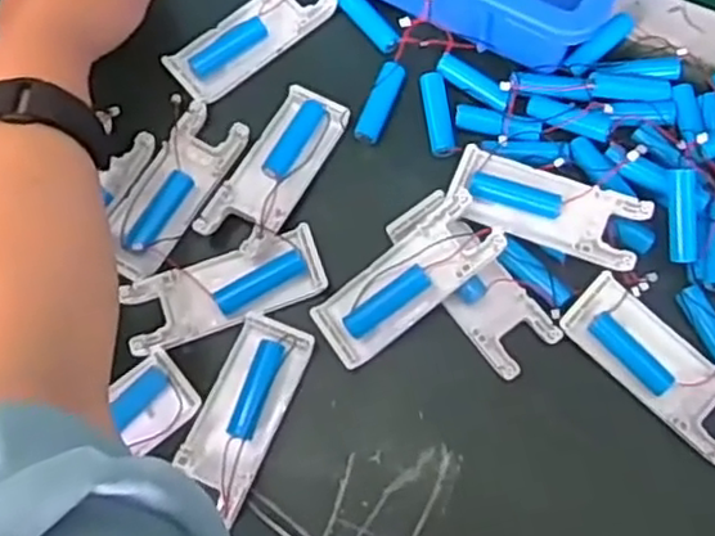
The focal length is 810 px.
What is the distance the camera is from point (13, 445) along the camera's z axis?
281mm

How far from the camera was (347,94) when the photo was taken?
1.551 ft

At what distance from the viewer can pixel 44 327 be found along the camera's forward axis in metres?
0.326

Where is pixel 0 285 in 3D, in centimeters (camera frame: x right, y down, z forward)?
(-13.2, 0.6, 31.8)

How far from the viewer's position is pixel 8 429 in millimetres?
285

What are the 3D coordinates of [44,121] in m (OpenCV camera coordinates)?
(-0.138, -0.066, 0.370)

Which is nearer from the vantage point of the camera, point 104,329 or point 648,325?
point 104,329

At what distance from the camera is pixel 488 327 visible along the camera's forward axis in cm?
43.1

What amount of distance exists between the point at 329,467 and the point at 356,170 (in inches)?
6.50

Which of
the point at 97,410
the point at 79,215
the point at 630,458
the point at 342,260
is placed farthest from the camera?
the point at 342,260

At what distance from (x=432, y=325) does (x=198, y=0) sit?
0.834 ft

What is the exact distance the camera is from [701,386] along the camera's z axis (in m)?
0.406

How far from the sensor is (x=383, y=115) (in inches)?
18.35

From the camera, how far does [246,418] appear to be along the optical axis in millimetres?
422

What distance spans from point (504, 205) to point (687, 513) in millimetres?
181

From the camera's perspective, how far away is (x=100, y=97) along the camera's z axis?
47.5 centimetres

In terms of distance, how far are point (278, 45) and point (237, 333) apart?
0.177 m

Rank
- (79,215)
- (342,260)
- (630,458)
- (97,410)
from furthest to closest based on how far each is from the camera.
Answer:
(342,260) > (630,458) > (79,215) > (97,410)

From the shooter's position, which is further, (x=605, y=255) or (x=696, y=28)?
(x=696, y=28)

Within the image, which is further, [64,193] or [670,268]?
[670,268]

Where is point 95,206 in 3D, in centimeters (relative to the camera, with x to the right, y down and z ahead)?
(-11.8, -2.9, 38.0)

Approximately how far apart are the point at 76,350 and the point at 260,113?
0.197m

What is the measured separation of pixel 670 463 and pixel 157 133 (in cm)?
33.4
